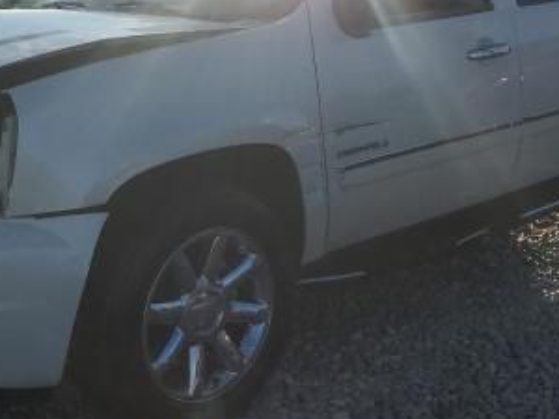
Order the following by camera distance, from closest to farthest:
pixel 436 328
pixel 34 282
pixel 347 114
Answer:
pixel 34 282
pixel 347 114
pixel 436 328

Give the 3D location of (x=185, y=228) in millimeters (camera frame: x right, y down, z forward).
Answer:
(-293, 57, 2807)

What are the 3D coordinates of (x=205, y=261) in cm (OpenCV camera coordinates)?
(-24, 17, 299)

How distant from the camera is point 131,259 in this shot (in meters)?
2.69

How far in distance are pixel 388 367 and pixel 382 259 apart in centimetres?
43

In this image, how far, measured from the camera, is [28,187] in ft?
8.28

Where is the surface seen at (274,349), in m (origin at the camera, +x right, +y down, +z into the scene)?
(-0.02, 0.49, 3.24)

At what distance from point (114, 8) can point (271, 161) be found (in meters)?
1.09

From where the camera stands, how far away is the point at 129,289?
2.69 m

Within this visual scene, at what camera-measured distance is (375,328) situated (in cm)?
397

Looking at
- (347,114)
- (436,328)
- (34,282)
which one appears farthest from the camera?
(436,328)

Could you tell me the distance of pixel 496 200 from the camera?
163 inches

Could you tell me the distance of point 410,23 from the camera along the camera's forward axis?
3518mm

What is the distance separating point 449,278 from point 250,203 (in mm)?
1876

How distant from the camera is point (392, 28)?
3432mm

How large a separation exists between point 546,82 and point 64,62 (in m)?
2.43

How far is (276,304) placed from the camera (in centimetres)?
320

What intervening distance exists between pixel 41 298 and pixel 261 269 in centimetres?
84

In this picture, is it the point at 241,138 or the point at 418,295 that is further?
the point at 418,295

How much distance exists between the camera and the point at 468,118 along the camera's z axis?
3.76 m

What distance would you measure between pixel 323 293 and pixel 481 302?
739 mm

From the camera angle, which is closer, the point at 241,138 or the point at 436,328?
the point at 241,138

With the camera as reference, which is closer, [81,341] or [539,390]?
[81,341]
